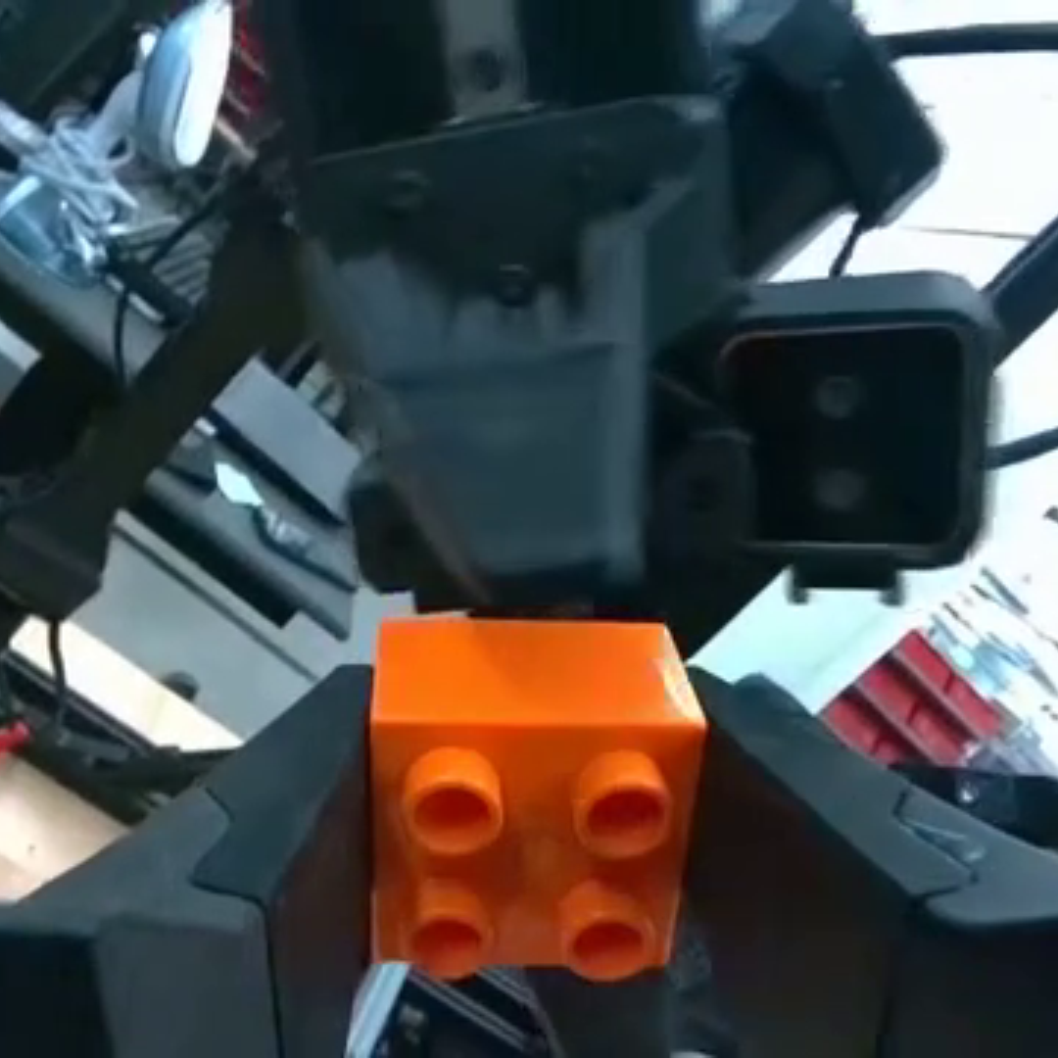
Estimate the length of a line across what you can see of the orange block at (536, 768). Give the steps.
Real size ~ 3.4 cm
Opposite edges: (533, 964), (539, 620)
Apparent size = sqrt((539 - 533)**2 + (964 - 620)**2) = 344 px
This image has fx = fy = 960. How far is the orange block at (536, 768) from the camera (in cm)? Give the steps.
Depth = focal length * real size / apparent size = 960 * 3.4 / 344 = 9.5 cm
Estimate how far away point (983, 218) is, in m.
3.704
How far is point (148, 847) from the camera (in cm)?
6.5
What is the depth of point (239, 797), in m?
0.073
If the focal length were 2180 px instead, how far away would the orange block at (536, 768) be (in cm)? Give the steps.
Depth = focal length * real size / apparent size = 2180 * 3.4 / 344 = 21.5 cm
